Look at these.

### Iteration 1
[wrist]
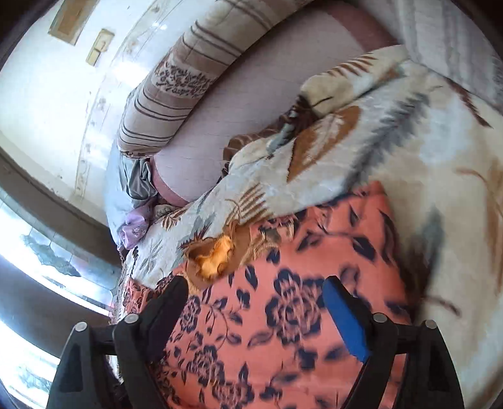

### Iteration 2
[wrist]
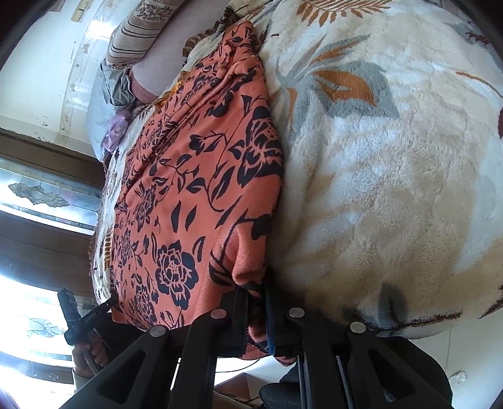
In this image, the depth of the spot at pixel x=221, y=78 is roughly 21.4 cm.
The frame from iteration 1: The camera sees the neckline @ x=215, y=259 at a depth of 32.4 cm.
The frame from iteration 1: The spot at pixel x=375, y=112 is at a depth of 25.2 cm.
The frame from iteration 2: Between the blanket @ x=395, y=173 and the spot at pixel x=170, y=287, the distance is 21.0 cm.
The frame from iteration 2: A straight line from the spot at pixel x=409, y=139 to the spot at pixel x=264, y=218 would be 9.0 cm long.
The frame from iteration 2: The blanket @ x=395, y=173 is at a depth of 7.5 cm.
